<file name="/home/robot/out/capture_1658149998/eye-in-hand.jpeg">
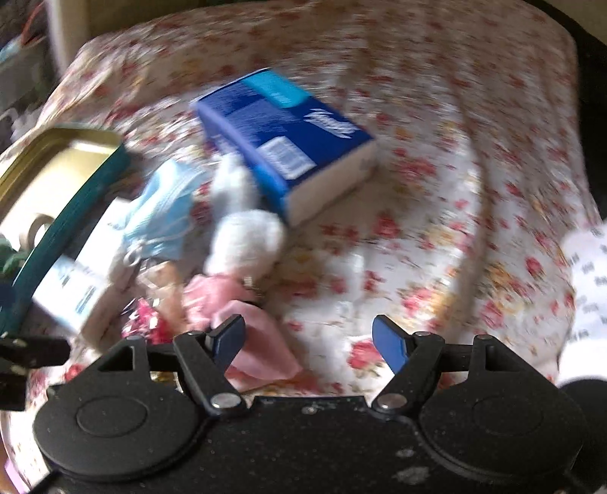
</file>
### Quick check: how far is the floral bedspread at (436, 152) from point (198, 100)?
The distance from the floral bedspread at (436, 152) to point (198, 100) is 0.272 m.

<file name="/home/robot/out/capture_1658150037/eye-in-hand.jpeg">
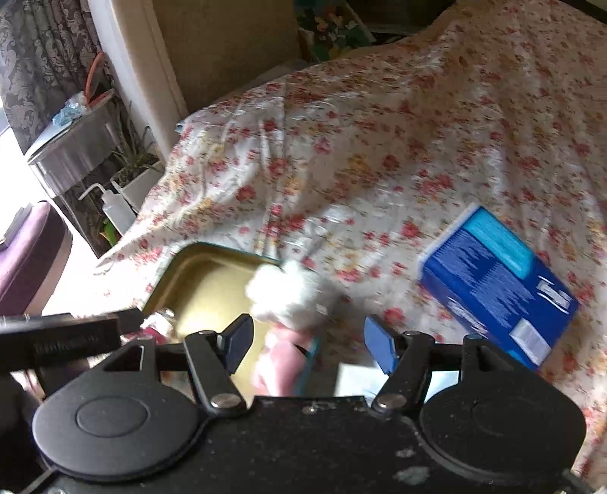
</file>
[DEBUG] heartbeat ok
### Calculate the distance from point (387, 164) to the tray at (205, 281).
Straight-line distance, point (387, 164) to the tray at (205, 281): 0.300 m.

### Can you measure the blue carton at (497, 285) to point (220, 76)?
As the crow flies, the blue carton at (497, 285) to point (220, 76) is 0.579 m.

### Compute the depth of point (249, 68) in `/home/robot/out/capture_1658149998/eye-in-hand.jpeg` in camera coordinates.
From the lens, point (249, 68) in `/home/robot/out/capture_1658149998/eye-in-hand.jpeg` is about 0.397 m away.

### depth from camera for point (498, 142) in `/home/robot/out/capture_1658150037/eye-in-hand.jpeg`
The camera is separated from point (498, 142) in `/home/robot/out/capture_1658150037/eye-in-hand.jpeg` by 0.373 m.

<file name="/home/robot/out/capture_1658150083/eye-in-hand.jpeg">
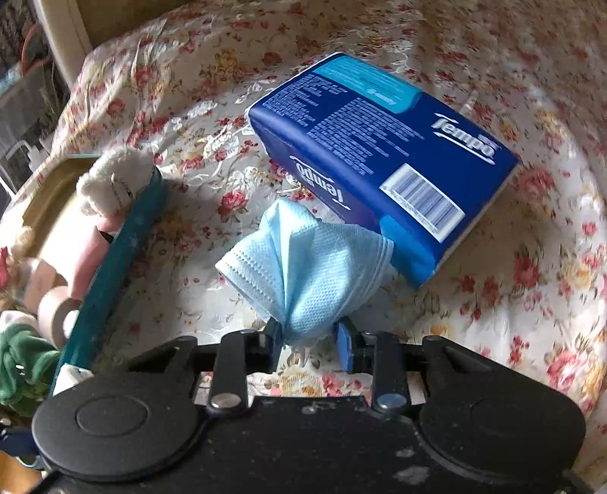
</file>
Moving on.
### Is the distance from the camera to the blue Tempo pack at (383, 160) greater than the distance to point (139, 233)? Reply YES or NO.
NO

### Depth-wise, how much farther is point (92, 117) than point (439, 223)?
Compared with point (439, 223), point (92, 117) is farther from the lens by 0.140 m.

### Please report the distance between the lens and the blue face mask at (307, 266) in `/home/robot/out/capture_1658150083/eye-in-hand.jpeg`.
The z-distance from the camera to the blue face mask at (307, 266) in `/home/robot/out/capture_1658150083/eye-in-hand.jpeg` is 0.124 m.

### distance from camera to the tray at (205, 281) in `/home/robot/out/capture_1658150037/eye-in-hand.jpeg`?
The camera is separated from the tray at (205, 281) in `/home/robot/out/capture_1658150037/eye-in-hand.jpeg` by 0.339 m.

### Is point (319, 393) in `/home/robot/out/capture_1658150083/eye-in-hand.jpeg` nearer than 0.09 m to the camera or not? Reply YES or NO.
NO

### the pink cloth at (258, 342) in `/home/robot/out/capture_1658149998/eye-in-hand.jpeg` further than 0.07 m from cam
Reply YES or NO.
YES

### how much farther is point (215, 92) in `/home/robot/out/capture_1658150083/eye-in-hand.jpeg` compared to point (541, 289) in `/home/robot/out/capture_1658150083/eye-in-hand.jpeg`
Point (215, 92) in `/home/robot/out/capture_1658150083/eye-in-hand.jpeg` sits deeper in the scene than point (541, 289) in `/home/robot/out/capture_1658150083/eye-in-hand.jpeg`, by 0.145 m.

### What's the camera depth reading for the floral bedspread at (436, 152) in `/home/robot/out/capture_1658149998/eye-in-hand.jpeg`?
Looking through the camera, the floral bedspread at (436, 152) in `/home/robot/out/capture_1658149998/eye-in-hand.jpeg` is about 0.303 m away.

